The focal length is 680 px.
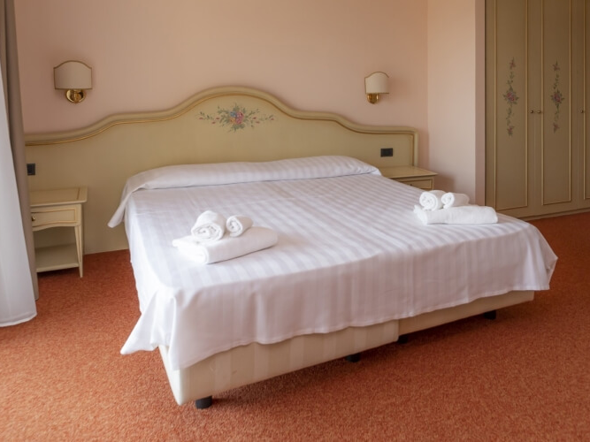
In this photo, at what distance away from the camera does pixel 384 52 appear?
17.3 feet

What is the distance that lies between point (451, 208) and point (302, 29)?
2421 millimetres

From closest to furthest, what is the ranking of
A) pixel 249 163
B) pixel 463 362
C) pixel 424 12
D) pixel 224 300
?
pixel 224 300 → pixel 463 362 → pixel 249 163 → pixel 424 12

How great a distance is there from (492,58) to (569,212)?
1.53 m

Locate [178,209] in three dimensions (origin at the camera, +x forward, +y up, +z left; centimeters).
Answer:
(350, 6, 59)

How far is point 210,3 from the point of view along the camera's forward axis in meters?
4.62

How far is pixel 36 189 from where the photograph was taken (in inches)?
171

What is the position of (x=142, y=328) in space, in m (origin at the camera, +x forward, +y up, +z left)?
(2.25, -0.35, 0.49)

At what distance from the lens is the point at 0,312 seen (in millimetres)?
3234

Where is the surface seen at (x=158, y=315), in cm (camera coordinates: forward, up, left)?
(222, -30, 44)

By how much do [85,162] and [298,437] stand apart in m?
2.85

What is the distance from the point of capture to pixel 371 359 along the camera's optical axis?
2.72 m

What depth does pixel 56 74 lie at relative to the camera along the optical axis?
14.0 ft

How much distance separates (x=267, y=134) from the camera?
4850 mm

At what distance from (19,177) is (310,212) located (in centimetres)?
149

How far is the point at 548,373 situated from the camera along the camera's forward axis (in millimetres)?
2529

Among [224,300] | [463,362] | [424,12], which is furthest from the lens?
[424,12]

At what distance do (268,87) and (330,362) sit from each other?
8.75 ft

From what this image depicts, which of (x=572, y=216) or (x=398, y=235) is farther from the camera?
(x=572, y=216)

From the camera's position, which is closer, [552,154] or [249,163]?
[249,163]

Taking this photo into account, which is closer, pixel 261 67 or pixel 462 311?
pixel 462 311

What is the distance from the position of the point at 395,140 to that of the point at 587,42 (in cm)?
178

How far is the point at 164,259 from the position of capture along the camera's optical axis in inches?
98.7
